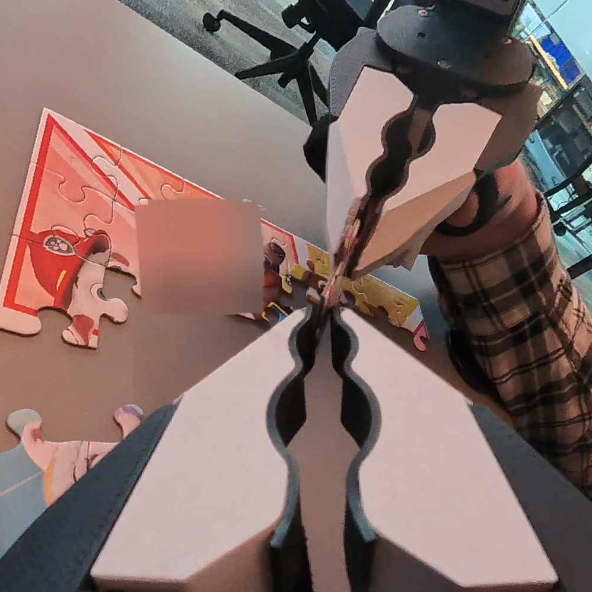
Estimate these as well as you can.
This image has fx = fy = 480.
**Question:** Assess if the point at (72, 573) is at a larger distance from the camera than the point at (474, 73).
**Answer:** No

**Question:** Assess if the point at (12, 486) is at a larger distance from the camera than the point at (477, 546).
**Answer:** Yes

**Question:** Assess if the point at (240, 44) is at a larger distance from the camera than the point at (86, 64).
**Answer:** Yes

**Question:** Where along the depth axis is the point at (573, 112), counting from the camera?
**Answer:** Seen from the camera, the point at (573, 112) lies at a depth of 2534 millimetres.

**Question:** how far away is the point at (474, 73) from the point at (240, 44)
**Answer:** distance from the point at (240, 44) to the point at (474, 73) is roughly 2274 millimetres

